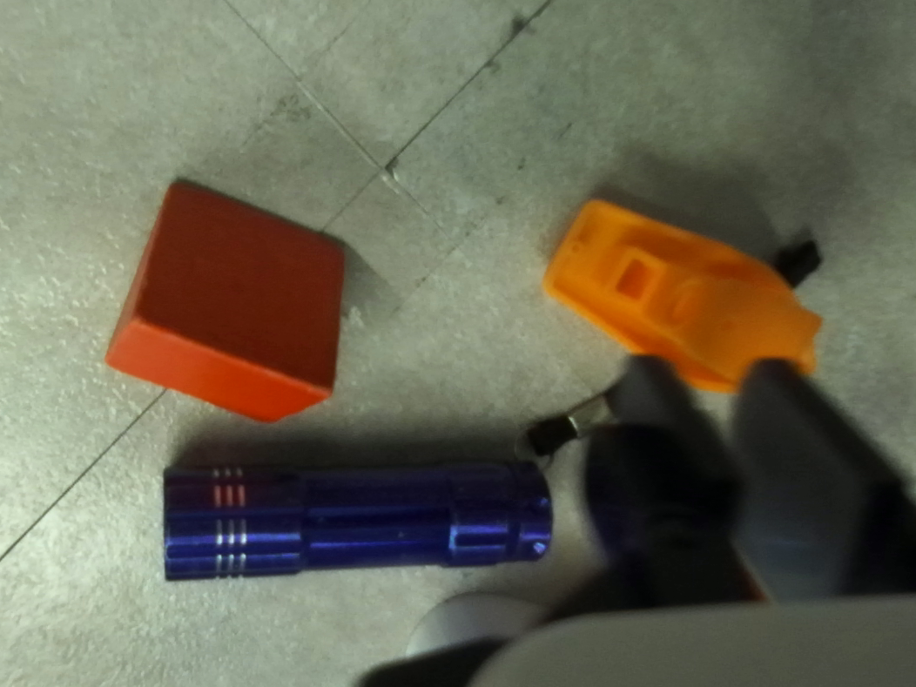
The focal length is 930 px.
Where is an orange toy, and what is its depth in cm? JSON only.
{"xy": [227, 333], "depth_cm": 17.1}
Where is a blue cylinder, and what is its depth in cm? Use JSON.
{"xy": [262, 520], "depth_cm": 19.8}
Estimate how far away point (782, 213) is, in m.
0.22
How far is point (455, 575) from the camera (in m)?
0.24
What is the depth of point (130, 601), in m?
0.23
